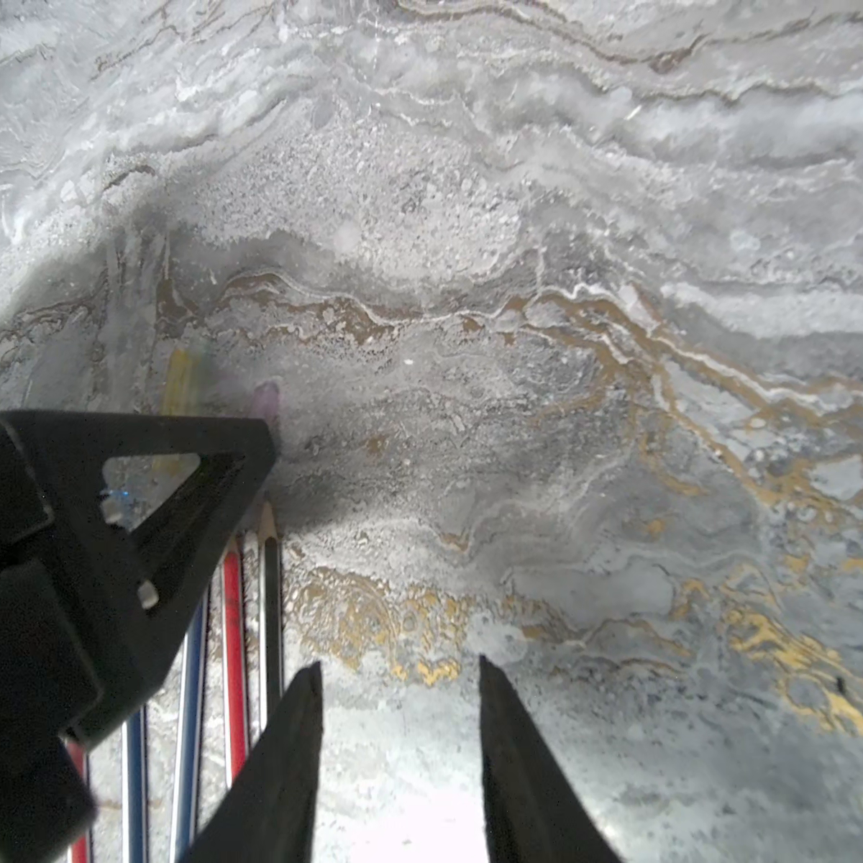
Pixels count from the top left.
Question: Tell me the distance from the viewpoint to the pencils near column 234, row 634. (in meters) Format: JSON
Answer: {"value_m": 0.170}

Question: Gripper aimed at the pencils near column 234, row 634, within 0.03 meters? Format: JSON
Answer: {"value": false}

